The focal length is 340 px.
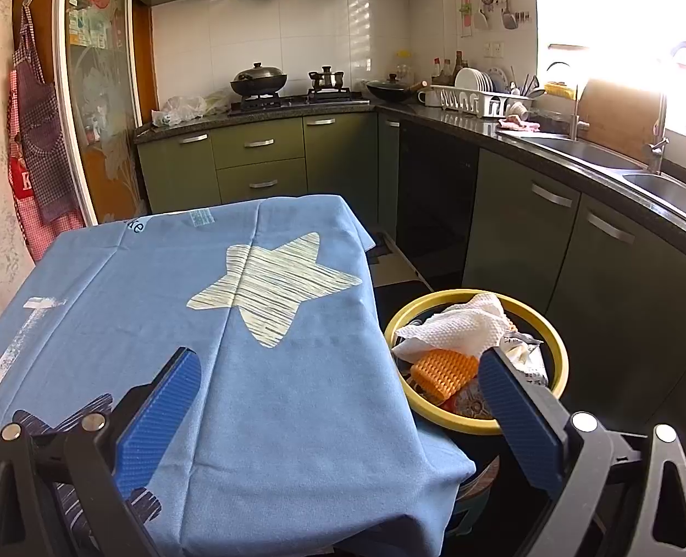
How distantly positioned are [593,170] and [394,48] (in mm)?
1865

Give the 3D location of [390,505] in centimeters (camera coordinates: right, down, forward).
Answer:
(3.3, 15.9, 19.6)

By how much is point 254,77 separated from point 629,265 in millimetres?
1783

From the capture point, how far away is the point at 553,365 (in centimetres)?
35.2

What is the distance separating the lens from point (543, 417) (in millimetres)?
71

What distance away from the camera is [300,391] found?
0.938ft

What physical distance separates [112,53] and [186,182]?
0.813m

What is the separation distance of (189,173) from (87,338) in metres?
1.448

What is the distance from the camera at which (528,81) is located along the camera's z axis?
3.663ft

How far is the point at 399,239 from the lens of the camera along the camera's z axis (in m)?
1.733

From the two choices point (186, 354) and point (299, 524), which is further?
point (299, 524)

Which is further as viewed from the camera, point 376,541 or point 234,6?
point 234,6

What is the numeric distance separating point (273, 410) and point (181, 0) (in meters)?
2.338

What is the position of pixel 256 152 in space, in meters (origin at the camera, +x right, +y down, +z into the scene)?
(-0.438, -0.634, 1.596)

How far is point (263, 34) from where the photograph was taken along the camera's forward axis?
1661 mm

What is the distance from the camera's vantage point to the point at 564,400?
0.718 meters

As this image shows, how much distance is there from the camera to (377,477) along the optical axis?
216 mm

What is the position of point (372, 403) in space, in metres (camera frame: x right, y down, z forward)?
(0.025, 0.106, 0.273)

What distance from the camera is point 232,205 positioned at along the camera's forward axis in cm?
59.6

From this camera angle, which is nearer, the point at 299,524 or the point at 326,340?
the point at 299,524

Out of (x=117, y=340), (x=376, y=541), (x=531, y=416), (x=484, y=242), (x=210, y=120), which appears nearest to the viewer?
(x=531, y=416)

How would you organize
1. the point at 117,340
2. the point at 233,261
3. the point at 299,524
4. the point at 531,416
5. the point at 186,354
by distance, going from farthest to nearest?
1. the point at 233,261
2. the point at 117,340
3. the point at 299,524
4. the point at 186,354
5. the point at 531,416

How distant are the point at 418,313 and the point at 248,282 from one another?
0.229 meters
